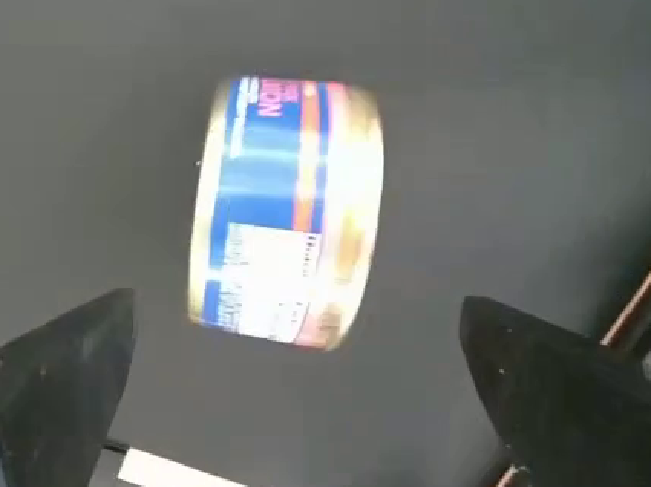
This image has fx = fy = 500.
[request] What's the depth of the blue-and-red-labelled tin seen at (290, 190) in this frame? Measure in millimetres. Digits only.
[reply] 121
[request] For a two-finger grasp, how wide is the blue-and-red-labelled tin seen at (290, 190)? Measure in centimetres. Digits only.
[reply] 4.5
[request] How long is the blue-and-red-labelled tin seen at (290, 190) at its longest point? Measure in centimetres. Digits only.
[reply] 7.1
